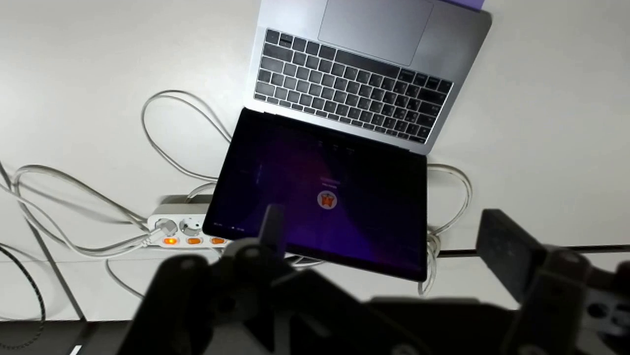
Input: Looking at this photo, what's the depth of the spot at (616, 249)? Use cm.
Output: It's roughly 69.4 cm from the lens.
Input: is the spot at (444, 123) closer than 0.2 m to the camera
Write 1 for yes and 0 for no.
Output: 0
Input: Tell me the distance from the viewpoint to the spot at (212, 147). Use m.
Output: 0.588 m, roughly.
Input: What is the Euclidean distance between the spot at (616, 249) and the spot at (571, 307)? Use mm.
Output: About 804 mm.
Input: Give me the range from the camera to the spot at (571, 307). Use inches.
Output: Around 3.4 in.
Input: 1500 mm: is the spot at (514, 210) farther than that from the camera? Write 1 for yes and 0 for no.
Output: 0
